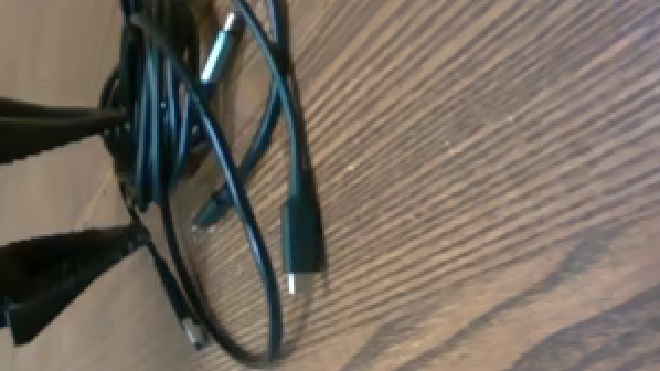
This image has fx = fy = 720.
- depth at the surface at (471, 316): 7.3 in
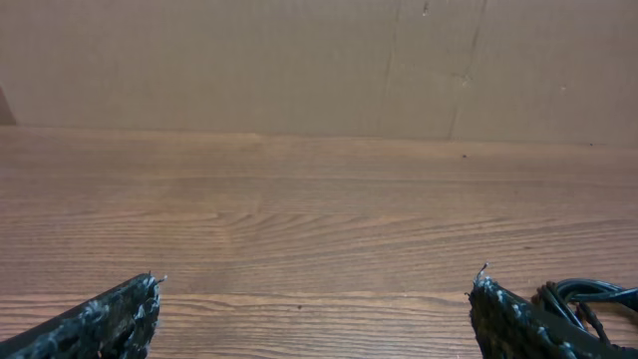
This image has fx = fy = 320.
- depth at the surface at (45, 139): 21.4 in
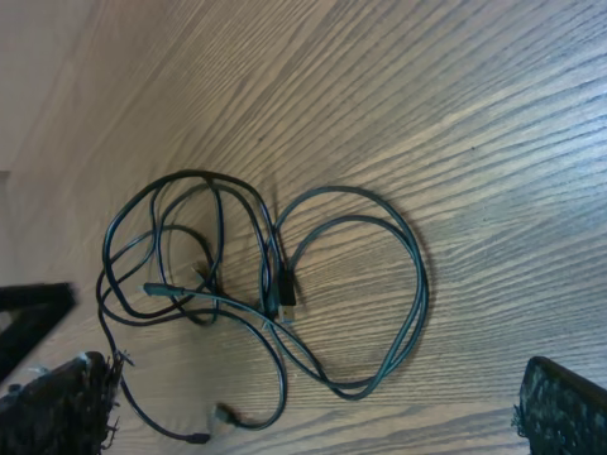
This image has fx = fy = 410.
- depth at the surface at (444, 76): 9.1 in
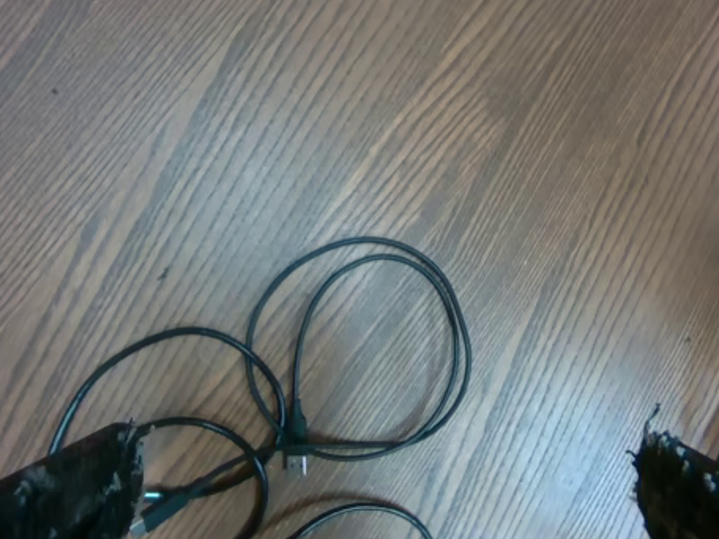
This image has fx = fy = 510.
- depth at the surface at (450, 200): 14.6 in
